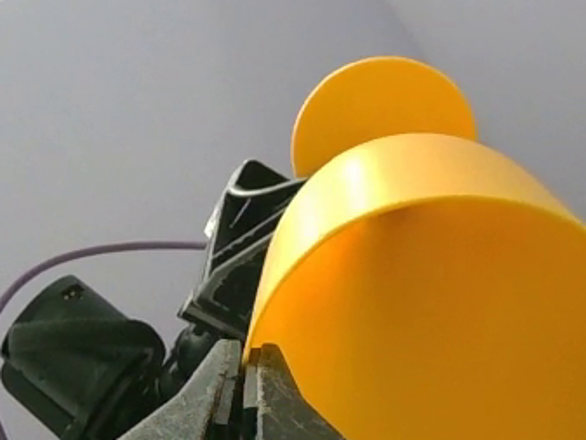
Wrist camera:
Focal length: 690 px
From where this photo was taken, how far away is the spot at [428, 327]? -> 0.191 m.
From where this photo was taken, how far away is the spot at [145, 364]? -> 0.336 m.
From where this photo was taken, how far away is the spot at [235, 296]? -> 0.263 m.
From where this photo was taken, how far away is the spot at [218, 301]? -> 0.262 m.
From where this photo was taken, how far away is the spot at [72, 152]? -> 0.818 m.
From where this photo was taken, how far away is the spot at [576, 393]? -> 0.159 m.
